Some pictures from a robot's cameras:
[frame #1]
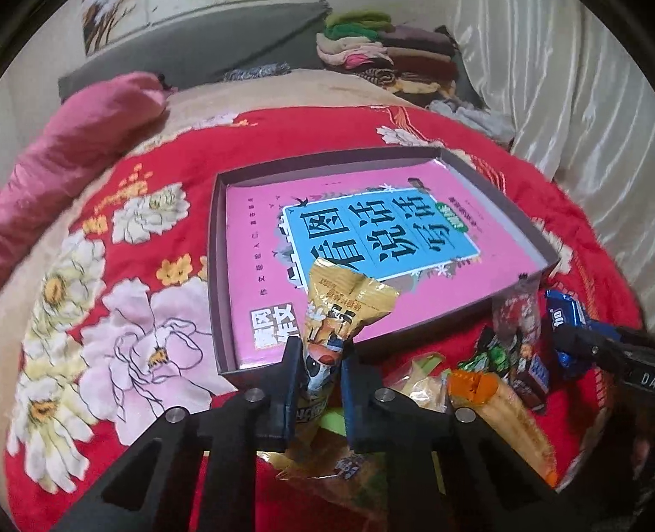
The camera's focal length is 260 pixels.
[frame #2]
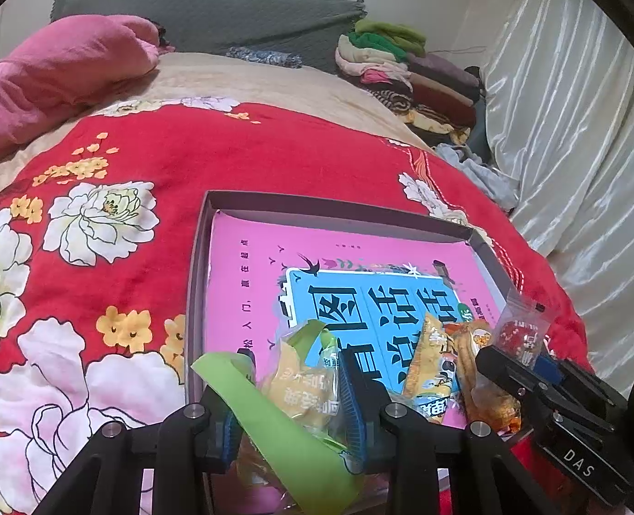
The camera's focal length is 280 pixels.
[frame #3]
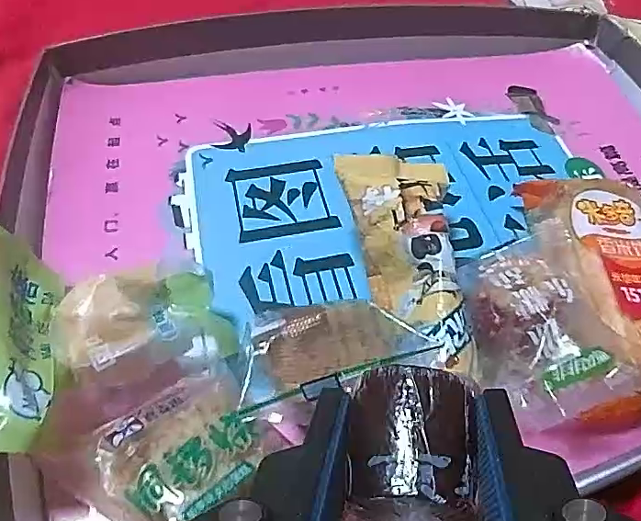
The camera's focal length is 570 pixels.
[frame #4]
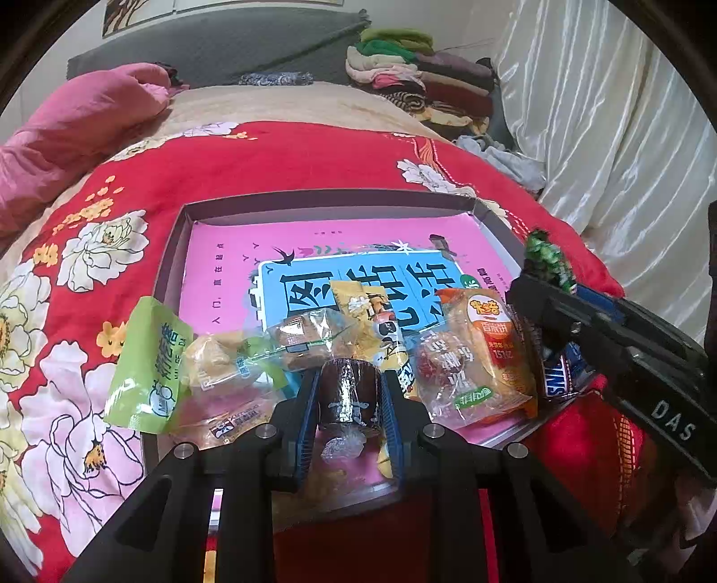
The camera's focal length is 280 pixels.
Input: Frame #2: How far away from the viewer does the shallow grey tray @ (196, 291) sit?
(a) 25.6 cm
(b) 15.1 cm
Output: b
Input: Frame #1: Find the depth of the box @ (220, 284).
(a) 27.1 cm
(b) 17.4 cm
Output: b
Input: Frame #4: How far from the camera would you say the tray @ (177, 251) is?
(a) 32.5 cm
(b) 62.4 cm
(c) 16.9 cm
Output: c
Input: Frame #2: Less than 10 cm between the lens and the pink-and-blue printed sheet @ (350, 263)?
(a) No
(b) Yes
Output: a
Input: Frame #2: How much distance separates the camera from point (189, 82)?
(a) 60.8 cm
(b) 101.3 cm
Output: a
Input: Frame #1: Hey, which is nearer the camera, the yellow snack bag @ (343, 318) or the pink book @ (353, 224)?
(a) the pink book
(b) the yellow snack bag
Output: b
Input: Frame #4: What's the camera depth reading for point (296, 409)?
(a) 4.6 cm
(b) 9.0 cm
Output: b
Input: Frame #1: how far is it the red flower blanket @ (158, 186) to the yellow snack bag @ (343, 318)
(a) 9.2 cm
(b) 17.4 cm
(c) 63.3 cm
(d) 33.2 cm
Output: d
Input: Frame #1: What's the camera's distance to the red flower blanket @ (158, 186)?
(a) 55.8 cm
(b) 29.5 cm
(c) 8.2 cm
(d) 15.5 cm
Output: b
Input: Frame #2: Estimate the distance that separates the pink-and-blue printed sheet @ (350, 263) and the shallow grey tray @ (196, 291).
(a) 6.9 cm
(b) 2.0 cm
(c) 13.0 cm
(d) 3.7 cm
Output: c
